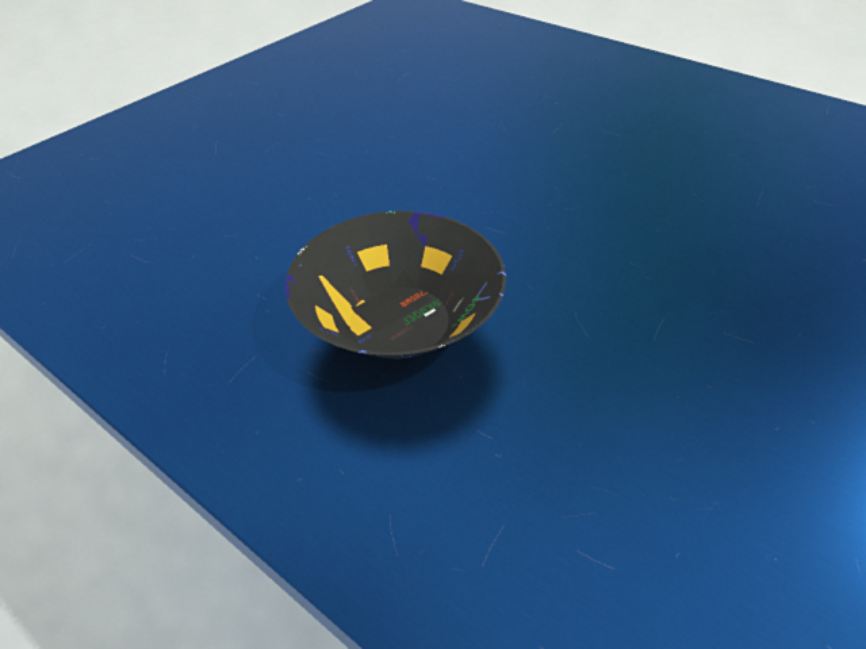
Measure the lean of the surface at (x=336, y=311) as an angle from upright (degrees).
approx. 41 deg
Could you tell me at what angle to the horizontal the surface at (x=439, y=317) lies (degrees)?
approx. 0 deg
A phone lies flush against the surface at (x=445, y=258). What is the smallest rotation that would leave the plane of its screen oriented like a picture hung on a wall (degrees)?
approx. 41 deg
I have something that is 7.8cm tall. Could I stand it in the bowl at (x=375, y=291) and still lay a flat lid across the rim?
no
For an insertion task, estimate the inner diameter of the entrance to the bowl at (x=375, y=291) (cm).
approx. 17.2cm
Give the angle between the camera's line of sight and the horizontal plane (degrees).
approx. 45 deg
